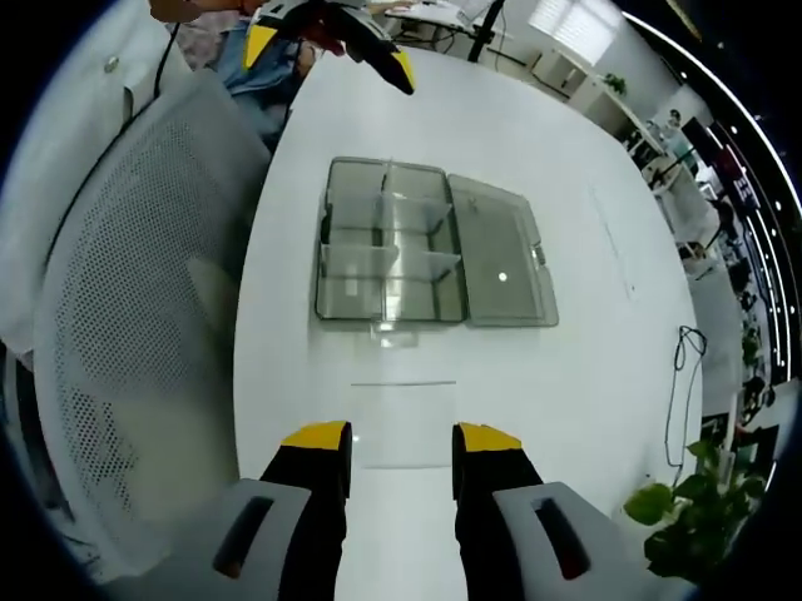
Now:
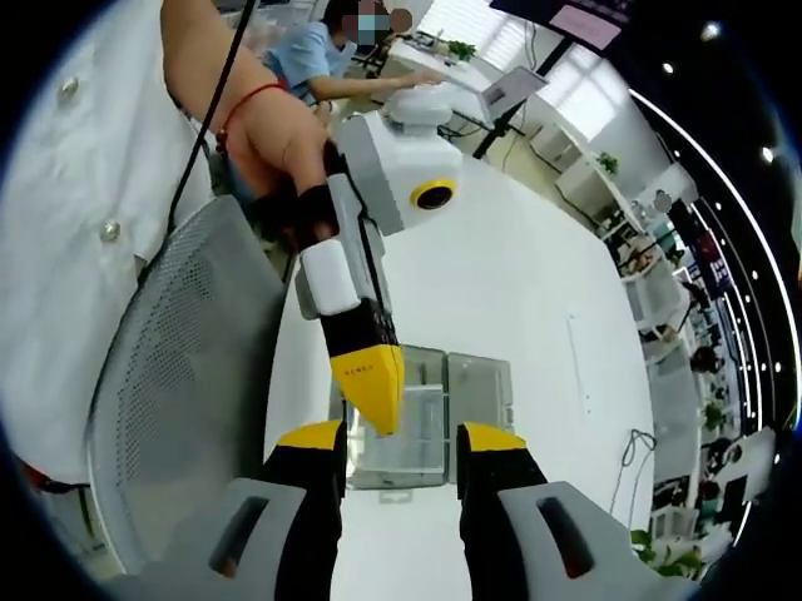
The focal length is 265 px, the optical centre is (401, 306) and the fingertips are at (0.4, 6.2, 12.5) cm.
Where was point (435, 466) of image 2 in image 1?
[450, 302]
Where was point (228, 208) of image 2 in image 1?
[207, 78]
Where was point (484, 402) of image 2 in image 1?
[504, 241]
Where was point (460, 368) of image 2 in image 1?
[467, 200]
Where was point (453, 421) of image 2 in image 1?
[465, 251]
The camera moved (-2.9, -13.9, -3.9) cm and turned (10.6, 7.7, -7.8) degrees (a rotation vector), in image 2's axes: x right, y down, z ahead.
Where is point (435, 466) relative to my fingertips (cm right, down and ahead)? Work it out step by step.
Same point in image 1: (450, 302)
Lens distortion: too large to triangulate
Estimated depth ≈ 26.2 cm
Right of the camera ≈ 3.8 cm
Down from the camera ≈ 18.3 cm
Offset = (right, down, depth) - fingertips = (3.8, 18.3, 26.2) - (0.4, 6.2, 12.5) = (3.4, 12.1, 13.7) cm
If I closed now, would that point be between the fingertips? no
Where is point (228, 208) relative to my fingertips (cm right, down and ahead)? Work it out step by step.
Same point in image 1: (207, 78)
Lens distortion: too large to triangulate
Estimated depth ≈ 18.4 cm
Right of the camera ≈ -15.1 cm
Down from the camera ≈ -8.6 cm
Offset = (right, down, depth) - fingertips = (-15.1, -8.6, 18.4) - (0.4, 6.2, 12.5) = (-15.5, -14.8, 5.9) cm
If I closed now, would that point be between the fingertips? no
